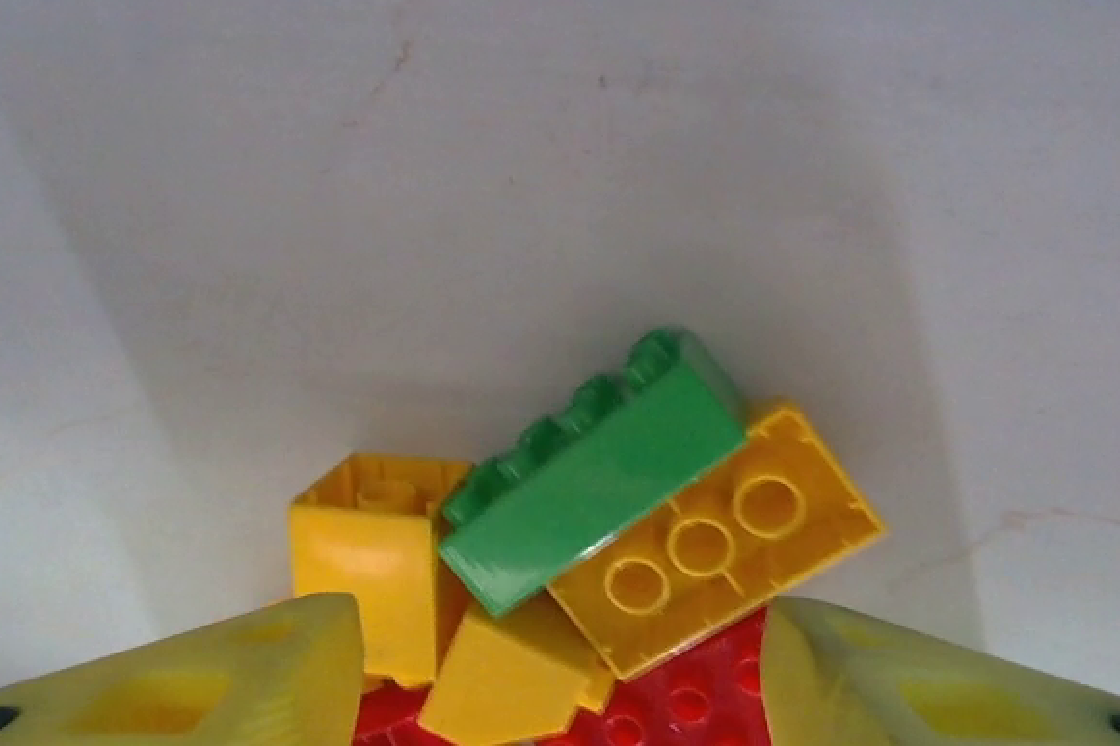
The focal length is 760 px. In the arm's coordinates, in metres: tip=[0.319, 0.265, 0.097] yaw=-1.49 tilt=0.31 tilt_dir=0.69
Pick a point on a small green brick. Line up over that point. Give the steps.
Small green brick: at (640, 428)
Spot straight below the gripper: (611, 485)
Gap right in the image ≈ 0.005 m
Gap up in the image ≈ 0.012 m
Image right, in the arm's axes = (cos(yaw), sin(yaw)) = (cos(-1.49), sin(-1.49)) = (0.081, -0.997)
Image up, in the arm's axes = (-sin(yaw), cos(yaw)) = (0.997, 0.081)
Move = gap right · image right + gap up · image up = 0.005 · (0.081, -0.997) + 0.012 · (0.997, 0.081) = (0.012, -0.004) m
New position = tip + move = (0.319, 0.265) + (0.012, -0.004) = (0.331, 0.261) m
Length of the move = √(0.012² + (-0.004)²) = 0.013 m
Lined up to begin with (within 0.02 m)? 0.013 < 0.02, so yes
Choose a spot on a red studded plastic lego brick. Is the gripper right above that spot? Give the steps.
Red studded plastic lego brick: at (679, 731)
Spot straight below the gripper: (611, 485)
Gap right in the image ≈ 0.015 m
Gap up in the image ≈ -0.059 m
Image right, in the arm's axes = (cos(yaw), sin(yaw)) = (cos(-1.49), sin(-1.49)) = (0.081, -0.997)
Image up, in the arm's axes = (-sin(yaw), cos(yaw)) = (0.997, 0.081)
Move = gap right · image right + gap up · image up = 0.015 · (0.081, -0.997) + (-0.059) · (0.997, 0.081) = (-0.058, -0.020) m
New position = tip + move = (0.319, 0.265) + (-0.058, -0.020) = (0.261, 0.245) m
Length of the move = √((-0.058)² + (-0.020)²) = 0.061 m
Lined up (within 0.02 m)? 0.061 ≥ 0.02, so no
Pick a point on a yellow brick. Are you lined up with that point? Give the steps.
Yellow brick: at (367, 525)
Spot straight below the gripper: (611, 485)
Gap right in the image ≈ -0.049 m
Gap up in the image ≈ -0.013 m
Image right, in the arm's axes = (cos(yaw), sin(yaw)) = (cos(-1.49), sin(-1.49)) = (0.081, -0.997)
Image up, in the arm's axes = (-sin(yaw), cos(yaw)) = (0.997, 0.081)
Move = gap right · image right + gap up · image up = -0.049 · (0.081, -0.997) + (-0.013) · (0.997, 0.081) = (-0.017, 0.048) m
New position = tip + move = (0.319, 0.265) + (-0.017, 0.048) = (0.302, 0.313) m
Length of the move = √((-0.017)² + 0.048²) = 0.051 m
Lined up (within 0.02 m)? 0.051 ≥ 0.02, so no
